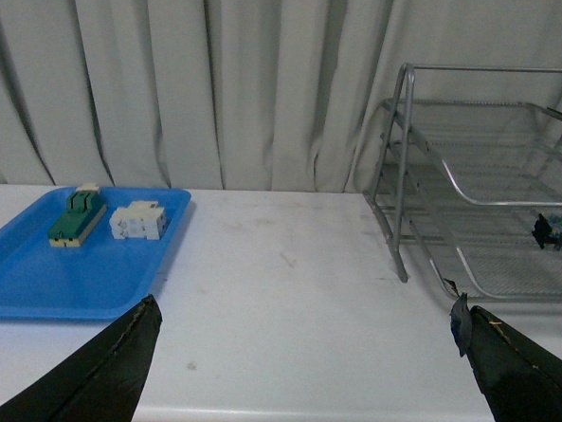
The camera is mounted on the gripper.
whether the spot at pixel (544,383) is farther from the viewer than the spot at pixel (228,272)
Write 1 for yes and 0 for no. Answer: 0
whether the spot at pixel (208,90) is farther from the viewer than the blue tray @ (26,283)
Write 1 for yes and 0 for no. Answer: 1
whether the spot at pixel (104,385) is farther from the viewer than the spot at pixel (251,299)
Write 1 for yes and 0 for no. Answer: 0
